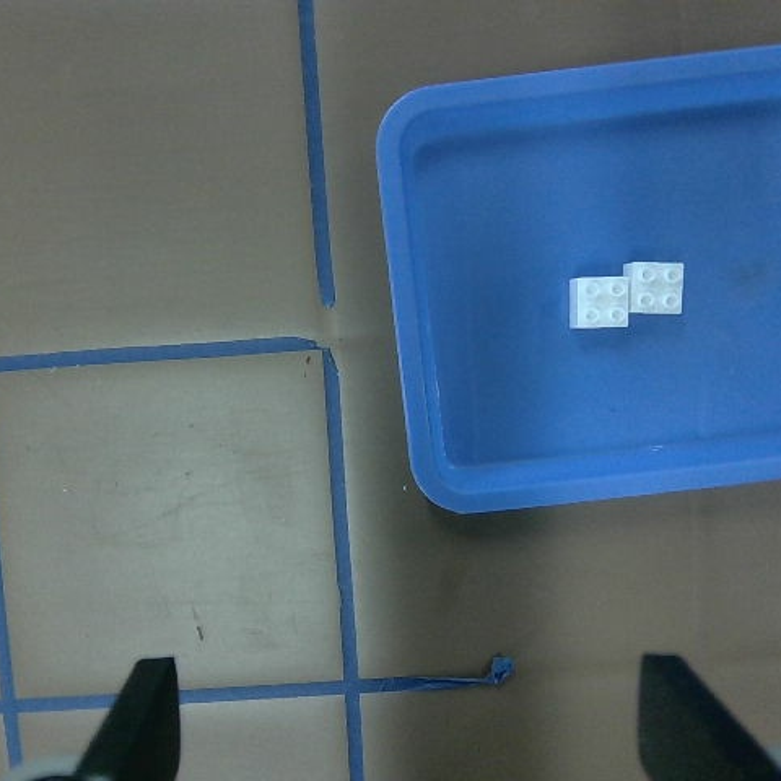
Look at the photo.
remaining gripper advance to the block at [597, 296]: 33 cm
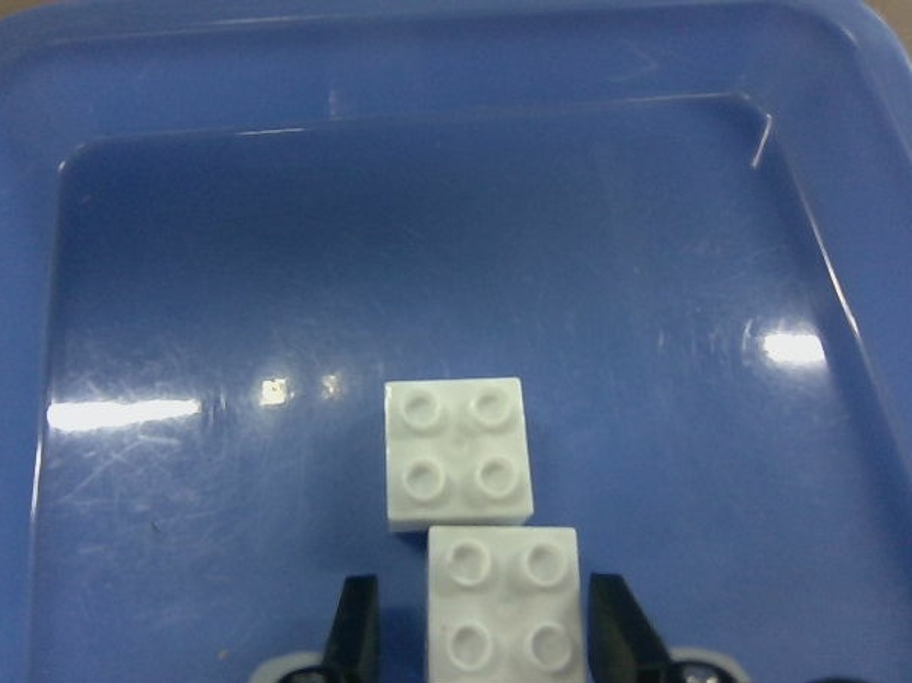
remaining gripper advance to the blue tray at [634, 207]: 6 cm
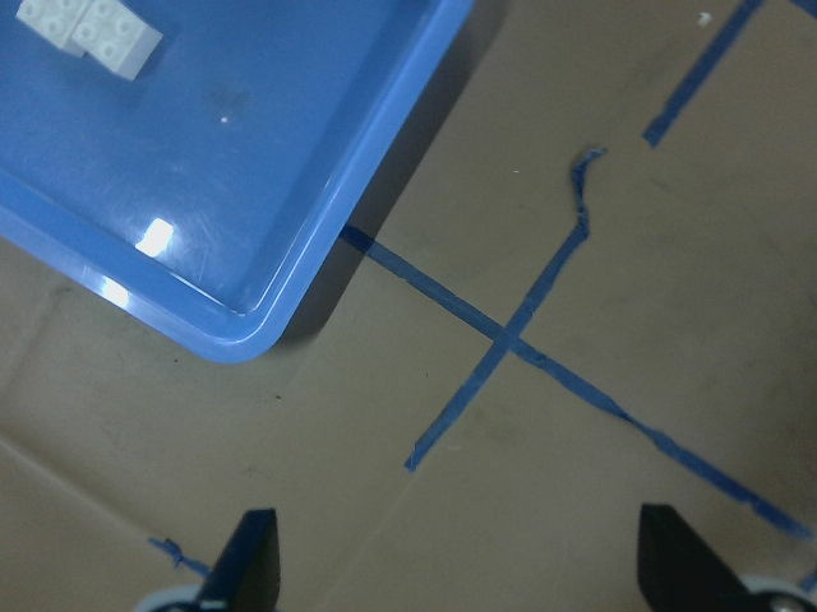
remaining gripper advance to the block at [109, 32]: 18 cm
